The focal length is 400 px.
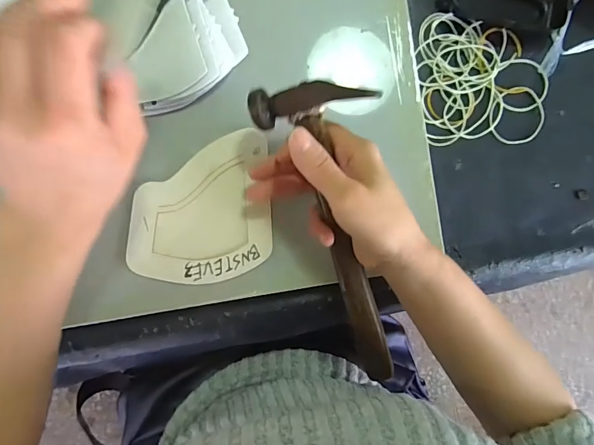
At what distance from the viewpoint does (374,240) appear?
10.01 inches

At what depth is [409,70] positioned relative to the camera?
336 millimetres

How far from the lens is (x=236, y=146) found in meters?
0.333

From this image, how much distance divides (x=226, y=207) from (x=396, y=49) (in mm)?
198

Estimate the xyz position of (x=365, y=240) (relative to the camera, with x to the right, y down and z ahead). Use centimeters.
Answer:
(4.6, 1.2, 25.9)

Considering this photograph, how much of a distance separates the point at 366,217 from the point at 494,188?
7.35 inches

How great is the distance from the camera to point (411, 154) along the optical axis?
1.126 feet

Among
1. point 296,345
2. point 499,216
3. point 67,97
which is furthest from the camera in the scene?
point 296,345

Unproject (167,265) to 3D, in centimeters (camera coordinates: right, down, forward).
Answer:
(-10.4, 3.5, 32.8)

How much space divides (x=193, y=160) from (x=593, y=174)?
0.377m

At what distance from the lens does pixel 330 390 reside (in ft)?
1.072

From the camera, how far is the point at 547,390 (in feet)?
0.974

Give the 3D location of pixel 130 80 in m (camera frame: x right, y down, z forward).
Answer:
(-0.094, -0.081, 0.232)

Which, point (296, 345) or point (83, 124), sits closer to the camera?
point (83, 124)

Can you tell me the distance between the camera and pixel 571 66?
14.52 inches

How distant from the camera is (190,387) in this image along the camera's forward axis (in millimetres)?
426

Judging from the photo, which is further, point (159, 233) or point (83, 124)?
point (159, 233)

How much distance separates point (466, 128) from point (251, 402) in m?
0.311

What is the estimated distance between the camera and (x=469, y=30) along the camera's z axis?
0.362 m

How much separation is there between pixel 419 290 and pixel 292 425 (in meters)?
0.123

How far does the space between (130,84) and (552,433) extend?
14.21 inches

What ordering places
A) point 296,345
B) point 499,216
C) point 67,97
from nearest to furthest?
point 67,97 → point 499,216 → point 296,345

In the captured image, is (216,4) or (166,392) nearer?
(216,4)
